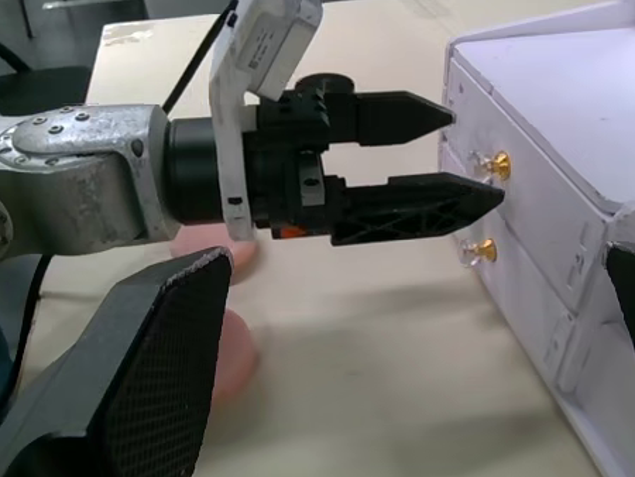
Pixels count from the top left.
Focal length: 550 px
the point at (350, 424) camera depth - 10 in
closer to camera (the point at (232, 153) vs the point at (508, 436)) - the point at (232, 153)
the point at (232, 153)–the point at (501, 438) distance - 7 in
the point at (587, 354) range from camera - 9 in
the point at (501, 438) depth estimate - 10 in
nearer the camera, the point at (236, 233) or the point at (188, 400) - the point at (188, 400)
